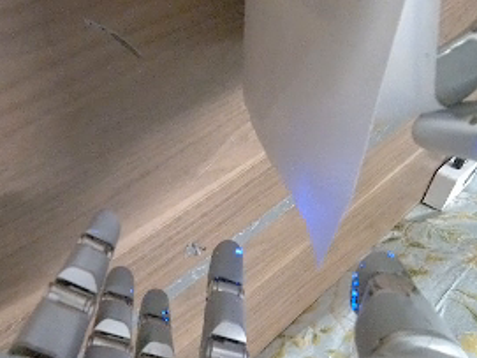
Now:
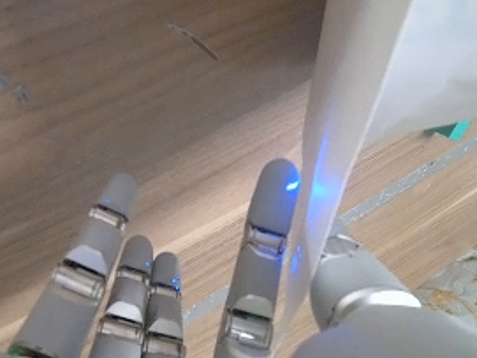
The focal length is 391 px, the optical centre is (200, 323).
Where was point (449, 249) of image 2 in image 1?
[372, 232]
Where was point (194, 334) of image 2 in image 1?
hidden
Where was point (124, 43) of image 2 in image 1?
[38, 40]
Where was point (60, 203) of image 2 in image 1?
out of view
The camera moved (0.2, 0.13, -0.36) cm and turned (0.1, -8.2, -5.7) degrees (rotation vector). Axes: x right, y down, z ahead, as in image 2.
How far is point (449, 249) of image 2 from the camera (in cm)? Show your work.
Match in image 1: (372, 232)
Lens distortion: small, but non-square pixels can throw off triangulation
Depth by eye ≈ 67.4 cm
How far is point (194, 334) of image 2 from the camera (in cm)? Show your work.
Match in image 1: hidden, so can't triangulate
Depth by eye ≈ 38.7 cm
